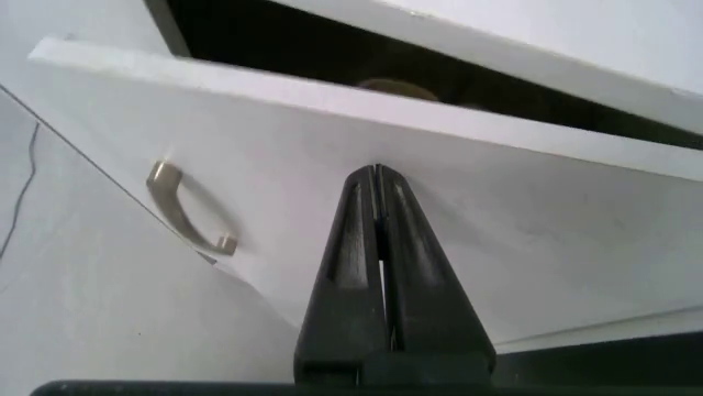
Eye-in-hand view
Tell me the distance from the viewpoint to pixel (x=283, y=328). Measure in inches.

about 33.6 in

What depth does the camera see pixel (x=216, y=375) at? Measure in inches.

about 32.2 in

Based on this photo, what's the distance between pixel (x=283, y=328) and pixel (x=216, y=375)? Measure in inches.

about 7.1 in

